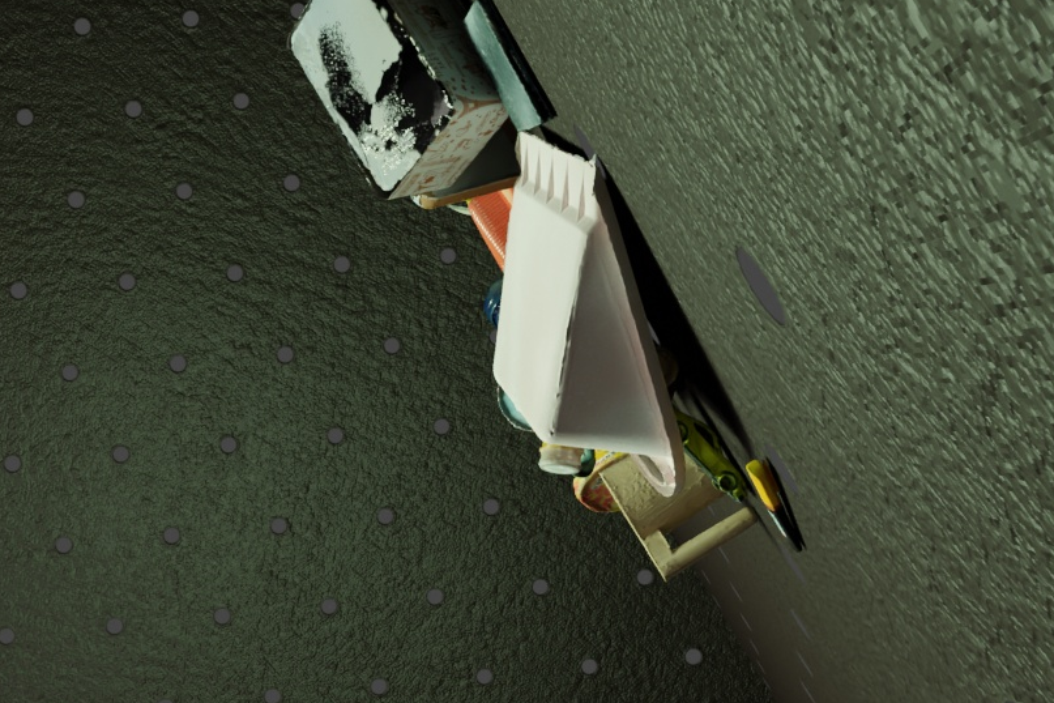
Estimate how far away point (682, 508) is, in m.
1.077
